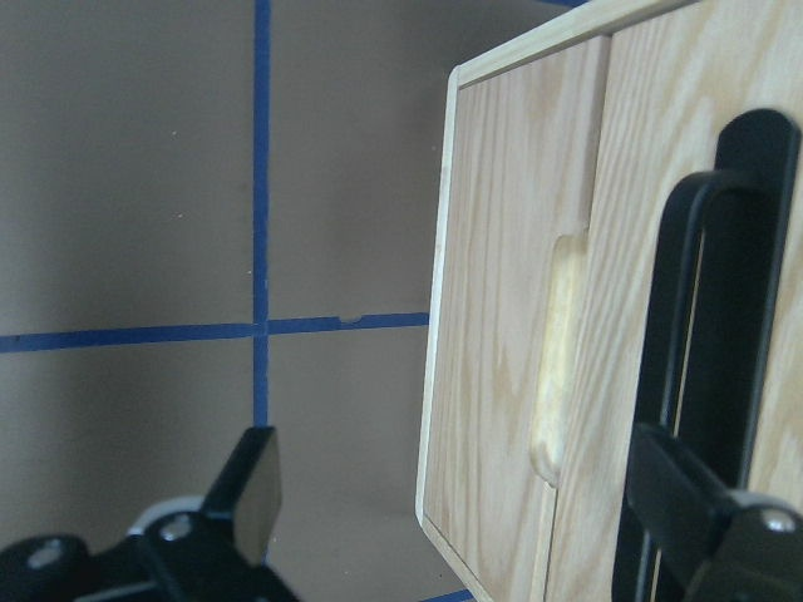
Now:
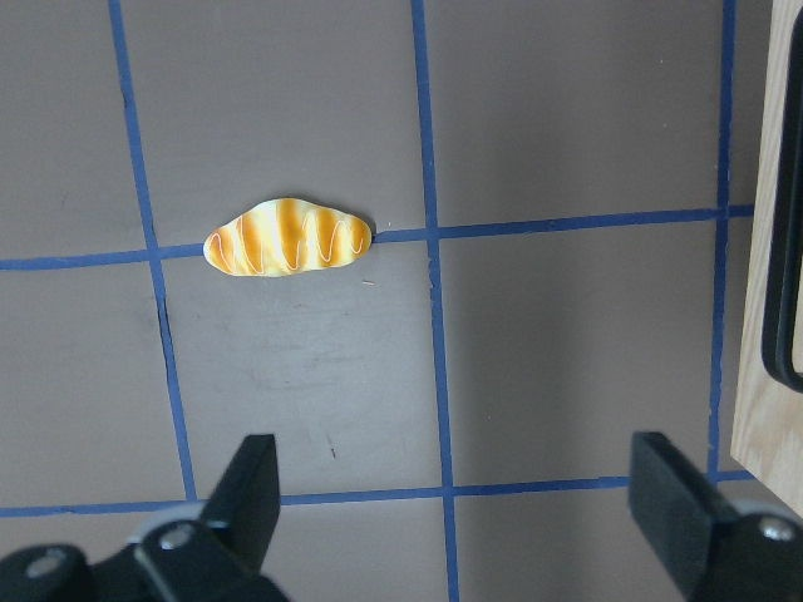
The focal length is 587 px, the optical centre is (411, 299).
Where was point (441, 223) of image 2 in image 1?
out of view
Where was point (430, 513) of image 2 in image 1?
out of view
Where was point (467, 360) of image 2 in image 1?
out of view
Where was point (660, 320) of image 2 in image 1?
[185, 461]
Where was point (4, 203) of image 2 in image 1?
out of view
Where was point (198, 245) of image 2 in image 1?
out of view
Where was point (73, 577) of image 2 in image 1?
on the gripper
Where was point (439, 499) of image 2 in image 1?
out of view
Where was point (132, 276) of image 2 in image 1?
out of view
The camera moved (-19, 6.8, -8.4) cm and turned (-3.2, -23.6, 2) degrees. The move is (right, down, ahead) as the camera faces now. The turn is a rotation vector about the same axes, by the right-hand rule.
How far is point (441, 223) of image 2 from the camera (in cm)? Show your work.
In image 1: out of view, so can't triangulate
Depth by eye ≈ 48.7 cm
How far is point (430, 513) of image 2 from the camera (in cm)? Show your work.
In image 1: out of view, so can't triangulate
Depth by eye ≈ 54.5 cm
